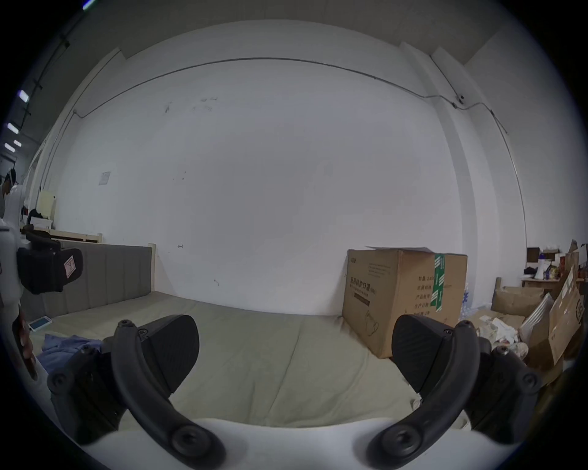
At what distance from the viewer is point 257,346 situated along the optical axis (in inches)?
26.04

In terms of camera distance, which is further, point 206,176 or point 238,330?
point 206,176

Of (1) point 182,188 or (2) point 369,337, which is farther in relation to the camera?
(1) point 182,188

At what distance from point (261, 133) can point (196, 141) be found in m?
0.588

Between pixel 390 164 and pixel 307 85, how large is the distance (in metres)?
1.152

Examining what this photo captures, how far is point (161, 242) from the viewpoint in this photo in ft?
3.749

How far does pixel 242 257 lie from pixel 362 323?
0.877m

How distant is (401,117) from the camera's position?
134.9cm

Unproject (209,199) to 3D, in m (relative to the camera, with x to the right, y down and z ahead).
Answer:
(-0.641, -0.266, 1.197)

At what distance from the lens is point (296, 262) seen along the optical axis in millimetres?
1197

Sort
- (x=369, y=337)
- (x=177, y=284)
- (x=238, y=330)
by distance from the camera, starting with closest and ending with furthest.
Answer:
(x=369, y=337) → (x=238, y=330) → (x=177, y=284)

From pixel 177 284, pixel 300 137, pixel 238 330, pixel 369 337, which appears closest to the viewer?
pixel 369 337

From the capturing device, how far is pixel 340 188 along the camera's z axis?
1.256 m

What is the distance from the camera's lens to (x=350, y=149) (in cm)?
128.8

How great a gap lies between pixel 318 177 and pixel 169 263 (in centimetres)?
134.3

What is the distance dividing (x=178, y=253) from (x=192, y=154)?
2.762 ft

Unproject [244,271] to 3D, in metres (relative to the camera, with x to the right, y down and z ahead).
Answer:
(-0.343, 0.257, 1.169)

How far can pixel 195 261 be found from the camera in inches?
45.30

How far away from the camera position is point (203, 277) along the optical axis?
114.4cm

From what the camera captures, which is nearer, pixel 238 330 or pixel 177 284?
pixel 238 330

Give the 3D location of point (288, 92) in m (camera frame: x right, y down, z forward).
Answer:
(-0.051, -1.394, 1.321)

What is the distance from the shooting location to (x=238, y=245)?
46.52 inches

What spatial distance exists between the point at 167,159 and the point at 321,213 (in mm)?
1443
